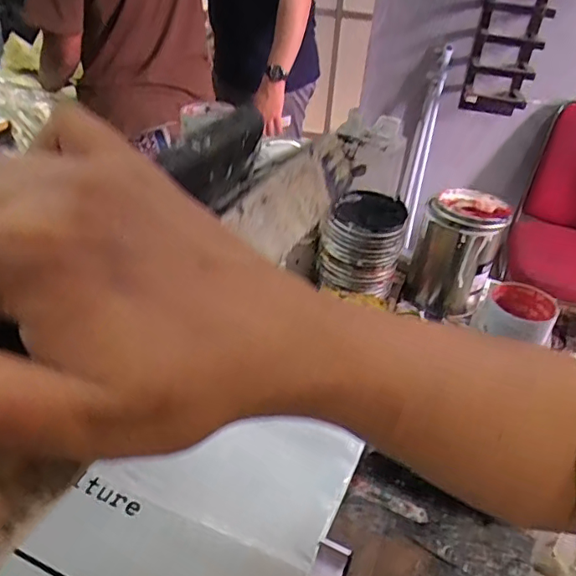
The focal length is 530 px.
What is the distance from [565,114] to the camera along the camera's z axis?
1.906m

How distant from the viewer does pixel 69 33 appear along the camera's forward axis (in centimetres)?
124.5

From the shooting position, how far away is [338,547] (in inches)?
18.32

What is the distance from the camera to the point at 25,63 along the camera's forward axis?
1.538 meters

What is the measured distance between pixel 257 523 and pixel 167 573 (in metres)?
0.083

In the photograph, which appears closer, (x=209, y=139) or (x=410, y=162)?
(x=209, y=139)

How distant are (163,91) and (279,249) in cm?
124.7

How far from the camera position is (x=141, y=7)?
1238mm

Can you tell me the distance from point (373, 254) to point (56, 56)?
1.072 m

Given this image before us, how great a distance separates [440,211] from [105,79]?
0.989 meters

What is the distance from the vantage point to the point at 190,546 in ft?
1.497

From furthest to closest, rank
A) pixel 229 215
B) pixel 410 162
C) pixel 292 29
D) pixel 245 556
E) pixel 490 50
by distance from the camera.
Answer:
pixel 410 162, pixel 490 50, pixel 292 29, pixel 245 556, pixel 229 215

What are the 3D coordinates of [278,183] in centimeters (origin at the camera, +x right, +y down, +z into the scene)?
(-0.5, -5.5, 28.2)

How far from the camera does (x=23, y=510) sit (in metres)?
0.149

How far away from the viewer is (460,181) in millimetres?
2578

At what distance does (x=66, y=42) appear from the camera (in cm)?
126.7

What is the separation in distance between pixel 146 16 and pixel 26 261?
1.309 meters

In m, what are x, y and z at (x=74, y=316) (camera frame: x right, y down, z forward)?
(-0.056, 0.007, 0.139)

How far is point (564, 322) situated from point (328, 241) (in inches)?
67.42

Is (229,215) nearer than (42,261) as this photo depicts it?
No

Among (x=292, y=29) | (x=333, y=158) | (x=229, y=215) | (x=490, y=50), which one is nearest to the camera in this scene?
(x=229, y=215)

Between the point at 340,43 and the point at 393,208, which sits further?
the point at 340,43

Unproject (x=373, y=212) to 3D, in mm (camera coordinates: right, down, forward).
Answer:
(111, -98, 689)
